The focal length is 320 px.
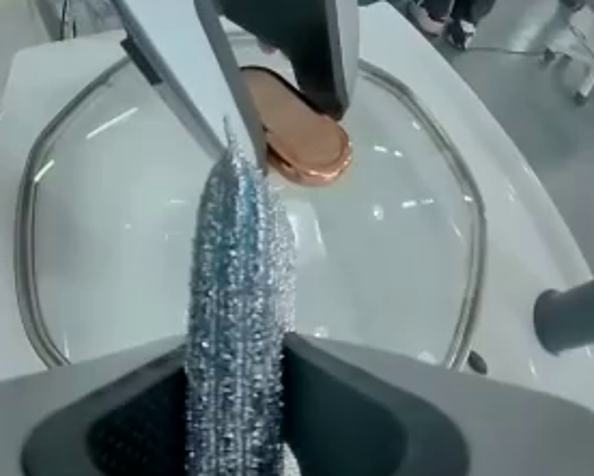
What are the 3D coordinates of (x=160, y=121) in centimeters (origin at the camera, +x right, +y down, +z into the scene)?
(-10.2, -8.5, 21.4)

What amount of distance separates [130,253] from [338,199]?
0.462ft

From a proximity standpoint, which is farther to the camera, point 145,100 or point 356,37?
point 145,100

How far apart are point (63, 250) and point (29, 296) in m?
0.034

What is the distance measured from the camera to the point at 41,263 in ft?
0.517

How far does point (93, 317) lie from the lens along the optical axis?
0.158 m

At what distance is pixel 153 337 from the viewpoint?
0.163 metres

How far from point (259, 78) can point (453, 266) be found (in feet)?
0.577

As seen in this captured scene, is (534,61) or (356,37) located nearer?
(356,37)

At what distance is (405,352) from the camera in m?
0.192

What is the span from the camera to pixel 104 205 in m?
0.183

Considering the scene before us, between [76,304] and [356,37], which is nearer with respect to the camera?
[356,37]

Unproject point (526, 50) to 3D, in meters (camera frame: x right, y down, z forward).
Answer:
(1.353, -0.991, 1.470)

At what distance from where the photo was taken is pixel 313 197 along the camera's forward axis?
0.220 meters

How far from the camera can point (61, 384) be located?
6.3 centimetres

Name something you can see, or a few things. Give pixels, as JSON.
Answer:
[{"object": "silvery wire scourer", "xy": [242, 283]}]

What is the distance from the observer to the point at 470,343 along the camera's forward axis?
196 millimetres

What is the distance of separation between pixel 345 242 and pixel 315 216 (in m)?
0.026
